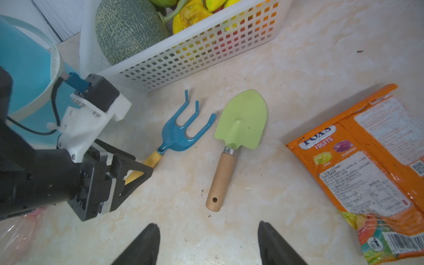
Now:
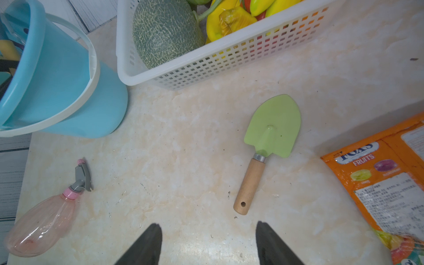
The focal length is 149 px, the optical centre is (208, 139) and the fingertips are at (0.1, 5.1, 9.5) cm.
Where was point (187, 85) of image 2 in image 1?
[158, 86]
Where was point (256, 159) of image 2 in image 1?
[226, 152]
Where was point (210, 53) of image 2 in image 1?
[171, 45]
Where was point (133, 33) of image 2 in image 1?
[95, 31]
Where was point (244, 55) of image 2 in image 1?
[209, 52]
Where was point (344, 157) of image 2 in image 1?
[307, 142]
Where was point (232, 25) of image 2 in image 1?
[192, 21]
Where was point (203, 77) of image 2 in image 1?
[173, 77]
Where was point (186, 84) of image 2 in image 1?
[157, 84]
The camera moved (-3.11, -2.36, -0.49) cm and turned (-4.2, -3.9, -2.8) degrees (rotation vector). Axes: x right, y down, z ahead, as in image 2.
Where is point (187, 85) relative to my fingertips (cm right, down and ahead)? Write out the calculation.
Match in image 1: (158, 86)
Lens distortion: small
Without the rotation = (158, 86) rotated by (4.2, 3.9, 2.8) degrees = (171, 72)
Disparity in x = 171 − 187 = -16 px
Pixels from centre = 171 − 208 = -37 px
Depth = (focal length × move right − pixels from centre × move ahead) / disparity = (149 × (-3.11) − (-37) × (-0.49)) / (-16) = (-463.39 − 18.13) / (-16) = -481.52 / (-16) = 30.1 cm
Right of the camera ≈ -4.3 cm
Down from the camera ≈ -10.2 cm
Offset = (right, down, depth) − fingertips = (-4.3, -10.2, 30.1) − (0.1, 5.1, 9.5) = (-4.4, -15.3, 20.6) cm
Would closing now pinch that exact spot? no
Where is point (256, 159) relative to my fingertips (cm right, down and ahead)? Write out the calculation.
Match in image 1: (226, 152)
Lens distortion: small
Without the rotation = (226, 152) rotated by (4.2, 3.9, 2.8) degrees = (236, 142)
Disparity in x = 236 − 256 = -20 px
Pixels from centre = 236 − 208 = 28 px
Depth = (focal length × move right − pixels from centre × move ahead) / disparity = (149 × (-3.11) − 28 × (-0.49)) / (-20) = (-463.39 − (-13.72)) / (-20) = -449.67 / (-20) = 22.5 cm
Right of the camera ≈ 7.2 cm
Down from the camera ≈ 2.7 cm
Offset = (right, down, depth) − fingertips = (7.2, 2.7, 22.5) − (0.1, 5.1, 9.5) = (7.1, -2.4, 13.0) cm
Would closing now pinch that exact spot? no
